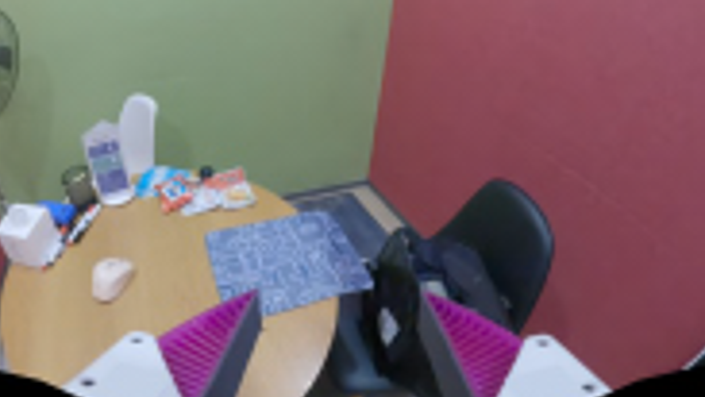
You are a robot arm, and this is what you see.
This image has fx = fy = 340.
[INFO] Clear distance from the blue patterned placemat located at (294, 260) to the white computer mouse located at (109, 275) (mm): 162
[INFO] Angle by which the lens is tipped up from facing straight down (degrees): 56
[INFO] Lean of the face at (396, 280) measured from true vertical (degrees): 10
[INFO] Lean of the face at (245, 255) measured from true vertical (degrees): 90
